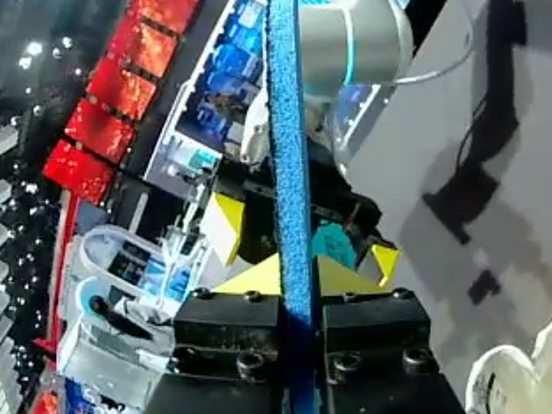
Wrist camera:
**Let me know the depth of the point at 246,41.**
Its depth is about 596.6 centimeters.

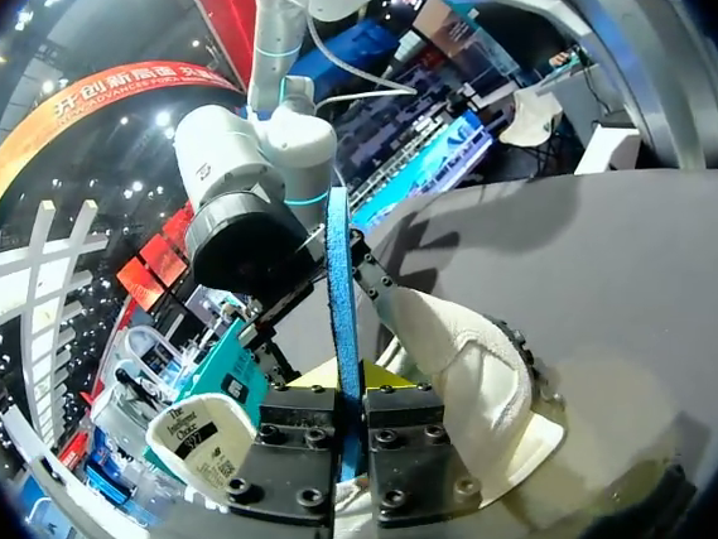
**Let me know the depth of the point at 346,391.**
Its depth is about 8.9 centimeters.

